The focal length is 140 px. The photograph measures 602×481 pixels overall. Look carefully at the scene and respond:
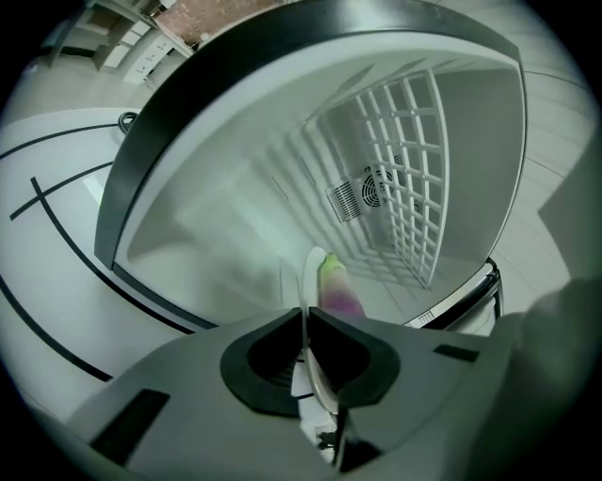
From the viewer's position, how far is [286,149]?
213 mm

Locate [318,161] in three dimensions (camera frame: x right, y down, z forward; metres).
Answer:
(0.029, -0.141, 0.232)

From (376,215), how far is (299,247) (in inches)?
7.86

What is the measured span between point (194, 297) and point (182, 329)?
0.060 m

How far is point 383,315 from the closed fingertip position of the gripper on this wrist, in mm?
251

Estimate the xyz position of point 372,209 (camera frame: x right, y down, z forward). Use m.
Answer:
(0.156, -0.070, 0.296)

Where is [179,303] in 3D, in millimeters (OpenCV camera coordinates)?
(-100, 52, 88)

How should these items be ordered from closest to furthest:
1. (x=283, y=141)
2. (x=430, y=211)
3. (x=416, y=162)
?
1. (x=283, y=141)
2. (x=416, y=162)
3. (x=430, y=211)

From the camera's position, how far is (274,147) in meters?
0.207

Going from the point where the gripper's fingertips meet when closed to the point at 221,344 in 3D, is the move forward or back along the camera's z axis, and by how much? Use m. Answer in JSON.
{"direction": "back", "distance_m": 0.054}

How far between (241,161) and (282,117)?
95 millimetres

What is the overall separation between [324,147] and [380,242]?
285 mm

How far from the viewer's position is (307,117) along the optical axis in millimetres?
182

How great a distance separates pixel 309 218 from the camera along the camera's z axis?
11.73 inches

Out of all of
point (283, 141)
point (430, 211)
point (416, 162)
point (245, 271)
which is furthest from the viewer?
point (430, 211)

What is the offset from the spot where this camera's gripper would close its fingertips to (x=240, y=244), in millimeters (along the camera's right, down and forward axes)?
(-95, -47, 79)

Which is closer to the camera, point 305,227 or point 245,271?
point 245,271

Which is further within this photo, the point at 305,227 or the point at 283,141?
the point at 305,227

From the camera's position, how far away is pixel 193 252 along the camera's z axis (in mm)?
114

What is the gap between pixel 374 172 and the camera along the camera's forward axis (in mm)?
228

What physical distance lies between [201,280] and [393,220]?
1.081ft

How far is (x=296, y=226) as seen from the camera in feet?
0.994

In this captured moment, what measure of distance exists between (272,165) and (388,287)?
1.163 feet

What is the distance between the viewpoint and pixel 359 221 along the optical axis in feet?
1.056

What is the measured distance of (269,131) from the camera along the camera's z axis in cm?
18.7

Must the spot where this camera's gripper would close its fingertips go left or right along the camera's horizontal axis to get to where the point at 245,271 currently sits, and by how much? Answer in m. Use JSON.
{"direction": "left", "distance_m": 0.080}

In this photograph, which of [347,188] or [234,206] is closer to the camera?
[234,206]
